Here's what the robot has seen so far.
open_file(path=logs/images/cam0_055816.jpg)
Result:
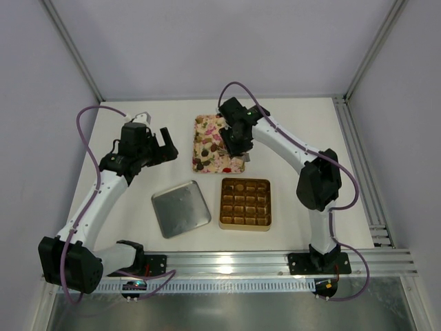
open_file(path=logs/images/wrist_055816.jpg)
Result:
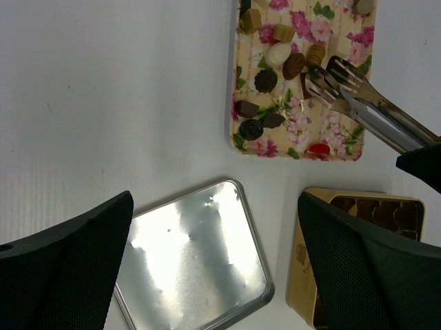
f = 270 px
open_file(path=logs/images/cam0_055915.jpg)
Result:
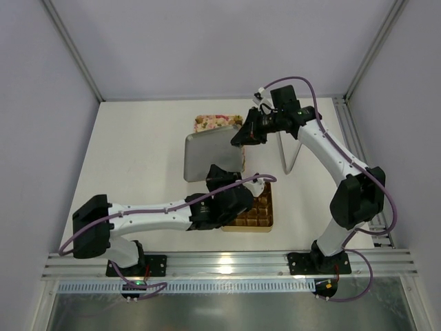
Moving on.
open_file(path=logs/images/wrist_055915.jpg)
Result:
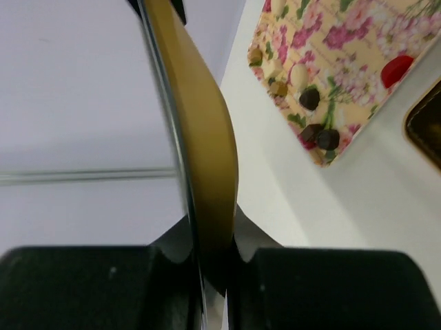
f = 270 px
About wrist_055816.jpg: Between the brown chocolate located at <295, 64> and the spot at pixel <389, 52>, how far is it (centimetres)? About 19.0 cm
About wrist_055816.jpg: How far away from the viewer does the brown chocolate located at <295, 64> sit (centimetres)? About 34.7 cm
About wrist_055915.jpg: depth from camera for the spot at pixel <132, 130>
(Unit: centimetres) About 74.4 cm
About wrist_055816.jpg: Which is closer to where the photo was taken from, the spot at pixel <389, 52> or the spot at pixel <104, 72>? The spot at pixel <104, 72>
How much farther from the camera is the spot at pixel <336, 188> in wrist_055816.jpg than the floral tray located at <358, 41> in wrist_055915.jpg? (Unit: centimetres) 10.5 cm
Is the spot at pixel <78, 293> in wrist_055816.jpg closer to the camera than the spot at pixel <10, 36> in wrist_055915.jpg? Yes
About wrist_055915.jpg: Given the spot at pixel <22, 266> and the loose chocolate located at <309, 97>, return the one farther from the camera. The loose chocolate located at <309, 97>
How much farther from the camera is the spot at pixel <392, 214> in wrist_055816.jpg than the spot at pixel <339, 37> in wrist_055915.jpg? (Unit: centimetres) 5.9 cm
